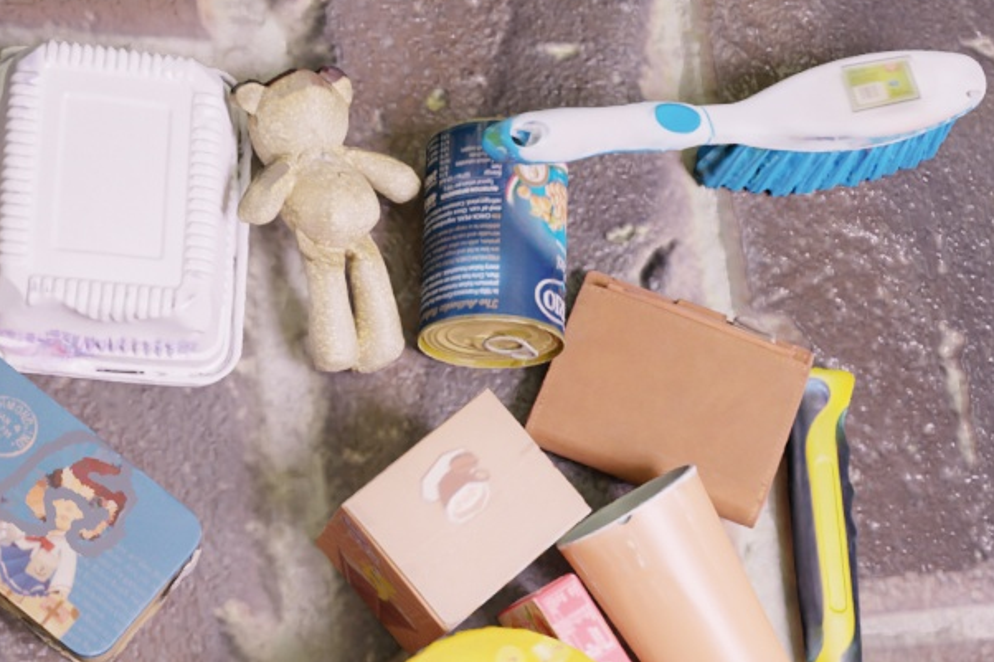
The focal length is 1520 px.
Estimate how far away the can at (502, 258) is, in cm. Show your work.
Endpoints: (495, 121), (485, 367)
Actual size ≈ 12.7 cm
Size in pixels = √((495 - 485)² + (367 - 121)²) = 246 px
Distance = focal length · actual size / size in pixels = 1520 · 12.7 / 246 = 78.5 cm
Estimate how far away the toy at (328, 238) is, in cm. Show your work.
Endpoints: (324, 67), (338, 372)
Actual size ≈ 15.5 cm
Size in pixels = √((338 - 324)² + (372 - 67)²) = 305 px
Distance = focal length · actual size / size in pixels = 1520 · 15.5 / 305 = 77.2 cm
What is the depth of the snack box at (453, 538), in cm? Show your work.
Endpoints: (361, 599), (542, 450)
Actual size ≈ 11.4 cm
Size in pixels = √((542 - 361)² + (599 - 450)²) = 234 px
Distance = focal length · actual size / size in pixels = 1520 · 11.4 / 234 = 74.1 cm
